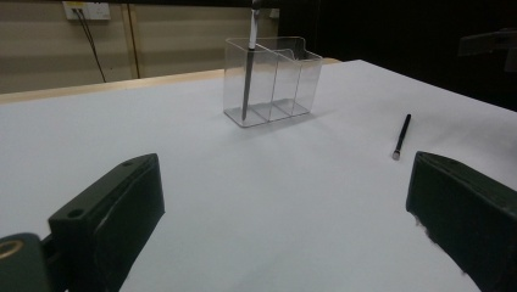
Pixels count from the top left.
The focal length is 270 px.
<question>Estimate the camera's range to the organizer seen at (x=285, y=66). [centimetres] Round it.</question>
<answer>roughly 33 cm</answer>
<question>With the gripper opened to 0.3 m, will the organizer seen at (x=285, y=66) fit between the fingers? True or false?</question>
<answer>true</answer>
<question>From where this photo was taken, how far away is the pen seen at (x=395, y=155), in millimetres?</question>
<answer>roughly 326 mm</answer>
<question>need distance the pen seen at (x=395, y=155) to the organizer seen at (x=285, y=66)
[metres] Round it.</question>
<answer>roughly 0.18 m</answer>
